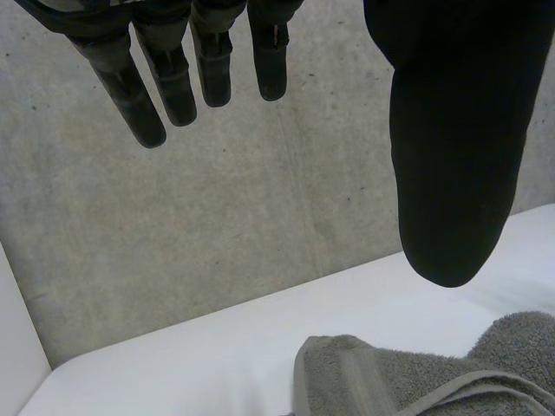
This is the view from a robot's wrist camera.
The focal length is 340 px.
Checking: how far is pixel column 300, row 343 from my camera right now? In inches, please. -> Roughly 20.6 in.
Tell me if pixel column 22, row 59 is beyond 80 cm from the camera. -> No.
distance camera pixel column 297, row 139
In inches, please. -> Roughly 28.0 in.
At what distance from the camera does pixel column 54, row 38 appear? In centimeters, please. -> Roughly 59.5 cm.
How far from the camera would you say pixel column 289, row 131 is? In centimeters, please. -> Roughly 70.5 cm.
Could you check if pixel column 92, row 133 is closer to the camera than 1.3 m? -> Yes.
